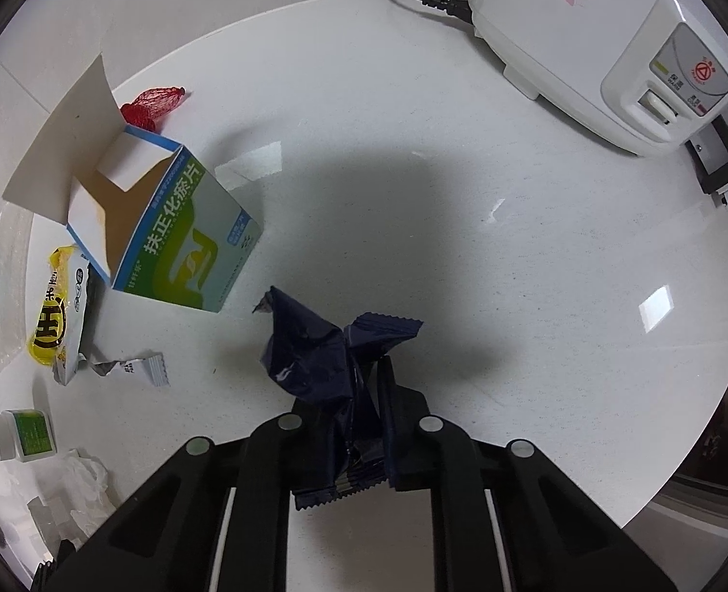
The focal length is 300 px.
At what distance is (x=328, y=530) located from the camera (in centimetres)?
11.7

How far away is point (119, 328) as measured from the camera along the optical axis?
0.136 metres

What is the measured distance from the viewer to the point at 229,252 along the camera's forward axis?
12.1cm

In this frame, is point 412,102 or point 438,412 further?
point 412,102

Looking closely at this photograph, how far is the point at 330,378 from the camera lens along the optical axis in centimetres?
9.0

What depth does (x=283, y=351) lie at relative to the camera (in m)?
0.087

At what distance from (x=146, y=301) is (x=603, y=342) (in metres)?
0.266

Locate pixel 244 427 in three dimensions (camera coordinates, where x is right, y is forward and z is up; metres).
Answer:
(-0.058, 0.127, -0.064)

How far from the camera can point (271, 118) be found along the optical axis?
6.17 inches

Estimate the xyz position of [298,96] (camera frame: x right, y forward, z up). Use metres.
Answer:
(-0.042, 0.160, 0.130)

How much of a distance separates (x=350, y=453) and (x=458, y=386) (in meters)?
0.064

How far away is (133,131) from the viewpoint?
0.072 m

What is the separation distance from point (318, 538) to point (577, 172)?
10.60 inches

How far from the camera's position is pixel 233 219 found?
113 mm

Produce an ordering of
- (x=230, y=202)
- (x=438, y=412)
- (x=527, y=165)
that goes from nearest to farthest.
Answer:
(x=230, y=202) < (x=438, y=412) < (x=527, y=165)

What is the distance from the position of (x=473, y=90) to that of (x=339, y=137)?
0.343 feet

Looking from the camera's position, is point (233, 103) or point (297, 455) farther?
point (233, 103)

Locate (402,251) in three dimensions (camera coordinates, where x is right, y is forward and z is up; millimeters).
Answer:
(19, 141, 21)

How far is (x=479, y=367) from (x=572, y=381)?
0.197 ft

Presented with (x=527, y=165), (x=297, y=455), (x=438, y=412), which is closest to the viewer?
(x=297, y=455)

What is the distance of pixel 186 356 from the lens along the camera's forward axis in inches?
5.23

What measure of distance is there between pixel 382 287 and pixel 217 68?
0.742 ft

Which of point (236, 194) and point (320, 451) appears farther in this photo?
point (236, 194)
